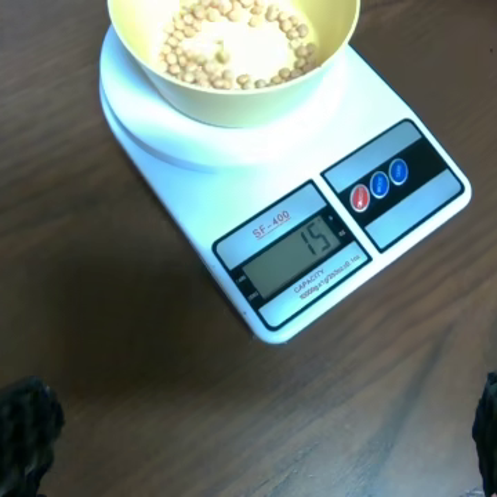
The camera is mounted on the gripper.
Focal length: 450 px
> Depth estimate for the scale at (296, 207), please.
around 24.3cm
